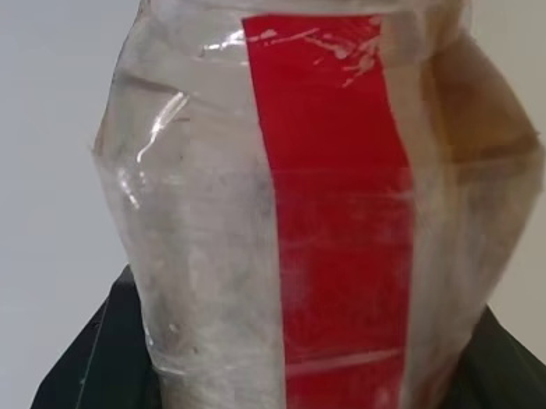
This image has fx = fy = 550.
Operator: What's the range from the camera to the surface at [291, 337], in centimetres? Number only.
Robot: 6.1
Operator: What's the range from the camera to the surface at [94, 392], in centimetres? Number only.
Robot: 6.1
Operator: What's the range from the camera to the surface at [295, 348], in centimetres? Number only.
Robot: 6.1
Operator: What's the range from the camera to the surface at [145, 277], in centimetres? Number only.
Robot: 6.3
